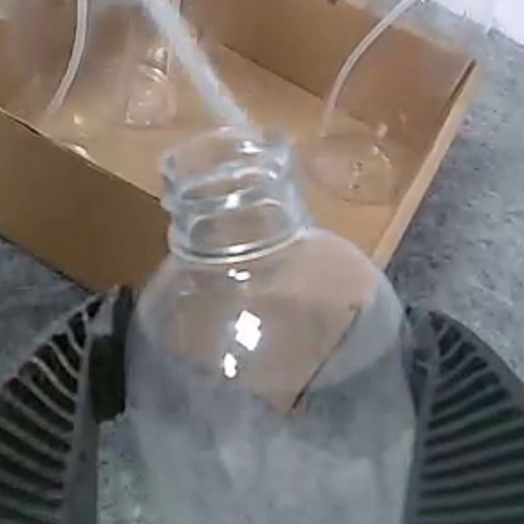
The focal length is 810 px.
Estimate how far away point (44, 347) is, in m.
0.110
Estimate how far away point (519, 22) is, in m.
0.451
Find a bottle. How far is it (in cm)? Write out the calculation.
Location: (270, 402)
Endpoints: (129, 357), (405, 357)
Size in the image = 405 − 129 = 276 px
Physical size ≈ 4.1 cm
Distance = focal length × physical size ÷ size in the image = 810 × 4.1 ÷ 276 = 12.0 cm
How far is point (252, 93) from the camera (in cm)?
34.8
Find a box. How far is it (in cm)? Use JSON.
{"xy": [89, 215], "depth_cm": 23.2}
